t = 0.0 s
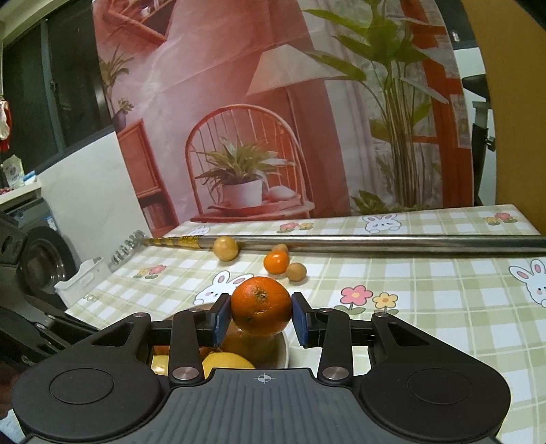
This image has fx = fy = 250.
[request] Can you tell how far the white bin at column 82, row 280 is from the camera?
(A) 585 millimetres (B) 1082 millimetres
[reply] B
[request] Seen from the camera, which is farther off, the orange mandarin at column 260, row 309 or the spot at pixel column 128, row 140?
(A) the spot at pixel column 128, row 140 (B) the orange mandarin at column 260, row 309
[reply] A
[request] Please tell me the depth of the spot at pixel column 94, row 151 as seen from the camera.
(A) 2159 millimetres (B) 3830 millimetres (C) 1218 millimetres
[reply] C
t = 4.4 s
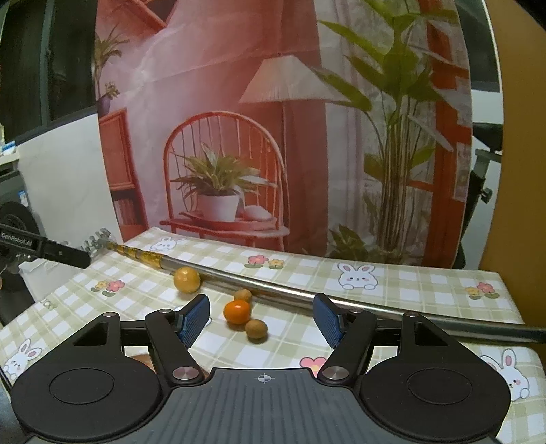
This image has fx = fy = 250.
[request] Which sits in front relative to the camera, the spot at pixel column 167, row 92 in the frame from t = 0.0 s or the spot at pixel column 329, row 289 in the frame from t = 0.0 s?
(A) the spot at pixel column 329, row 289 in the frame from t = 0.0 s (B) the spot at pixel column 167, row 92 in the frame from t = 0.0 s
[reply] A
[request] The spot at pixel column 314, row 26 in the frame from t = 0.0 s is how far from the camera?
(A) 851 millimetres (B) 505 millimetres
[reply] B
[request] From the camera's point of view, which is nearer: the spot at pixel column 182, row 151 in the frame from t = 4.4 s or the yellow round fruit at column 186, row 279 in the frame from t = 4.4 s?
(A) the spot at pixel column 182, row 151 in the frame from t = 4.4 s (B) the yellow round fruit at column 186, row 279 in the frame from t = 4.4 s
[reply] B
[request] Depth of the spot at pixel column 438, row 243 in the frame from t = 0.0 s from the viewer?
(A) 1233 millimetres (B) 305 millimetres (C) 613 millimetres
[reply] B
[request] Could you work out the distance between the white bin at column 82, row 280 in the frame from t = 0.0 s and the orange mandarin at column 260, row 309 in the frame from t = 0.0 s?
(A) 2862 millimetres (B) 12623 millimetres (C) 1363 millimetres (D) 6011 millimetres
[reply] C
